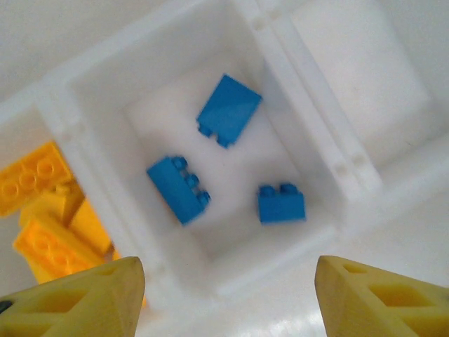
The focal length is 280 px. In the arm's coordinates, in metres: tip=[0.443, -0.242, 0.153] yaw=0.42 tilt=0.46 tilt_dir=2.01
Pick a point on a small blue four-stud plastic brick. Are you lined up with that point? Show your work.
Small blue four-stud plastic brick: pixel (281, 206)
Going straight down, the gripper lands at: (230, 213)
Error right in the picture ≈ 0.035 m
Error up in the picture ≈ 0.009 m
Picture right, in the arm's axes = (cos(yaw), sin(yaw)) = (cos(0.42), sin(0.42)) = (0.913, 0.408)
Picture up, in the arm's axes = (-sin(yaw), cos(yaw)) = (-0.408, 0.913)
Move = error right · picture right + error up · picture up = 0.035 · (0.913, 0.408) + 0.009 · (-0.408, 0.913) = (0.028, 0.022) m
New position = tip + move = (0.443, -0.242) + (0.028, 0.022) = (0.471, -0.220) m
Length of the move = √(0.028² + 0.022²) = 0.036 m
Lined up (within 0.02 m)? 0.036 ≥ 0.02, so no
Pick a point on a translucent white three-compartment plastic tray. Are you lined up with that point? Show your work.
Translucent white three-compartment plastic tray: pixel (349, 74)
Going straight down, the gripper lands at: (230, 213)
Error right in the picture ≈ 0.096 m
Error up in the picture ≈ 0.108 m
Picture right, in the arm's axes = (cos(yaw), sin(yaw)) = (cos(0.42), sin(0.42)) = (0.913, 0.408)
Picture up, in the arm's axes = (-sin(yaw), cos(yaw)) = (-0.408, 0.913)
Move = error right · picture right + error up · picture up = 0.096 · (0.913, 0.408) + 0.108 · (-0.408, 0.913) = (0.044, 0.138) m
New position = tip + move = (0.443, -0.242) + (0.044, 0.138) = (0.487, -0.104) m
Length of the move = √(0.044² + 0.138²) = 0.145 m
Lined up (within 0.02 m)? 0.145 ≥ 0.02, so no
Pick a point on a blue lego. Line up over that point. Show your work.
Blue lego: pixel (233, 103)
Going straight down, the gripper lands at: (230, 213)
Error right in the picture ≈ 0.003 m
Error up in the picture ≈ 0.080 m
Picture right, in the arm's axes = (cos(yaw), sin(yaw)) = (cos(0.42), sin(0.42)) = (0.913, 0.408)
Picture up, in the arm's axes = (-sin(yaw), cos(yaw)) = (-0.408, 0.913)
Move = error right · picture right + error up · picture up = 0.003 · (0.913, 0.408) + 0.080 · (-0.408, 0.913) = (-0.030, 0.074) m
New position = tip + move = (0.443, -0.242) + (-0.030, 0.074) = (0.413, -0.168) m
Length of the move = √((-0.030)² + 0.074²) = 0.080 m
Already lined up (within 0.02 m)? 0.080 ≥ 0.02, so no
